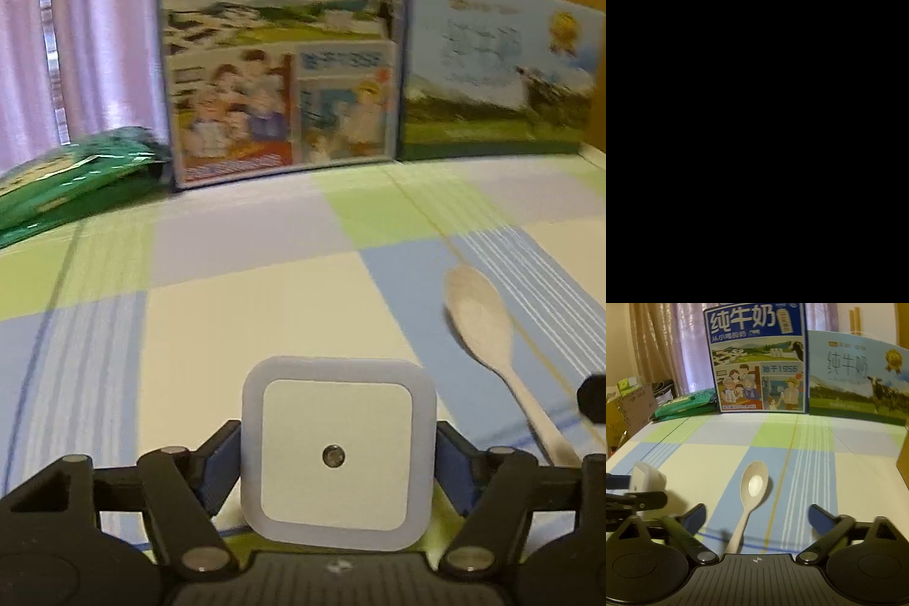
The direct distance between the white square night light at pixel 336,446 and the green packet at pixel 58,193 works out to 34.3 centimetres.
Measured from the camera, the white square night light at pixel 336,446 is 13.4 centimetres away.
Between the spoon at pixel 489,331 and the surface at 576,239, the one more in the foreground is the spoon at pixel 489,331.
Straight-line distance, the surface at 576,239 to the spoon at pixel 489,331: 16.9 centimetres.
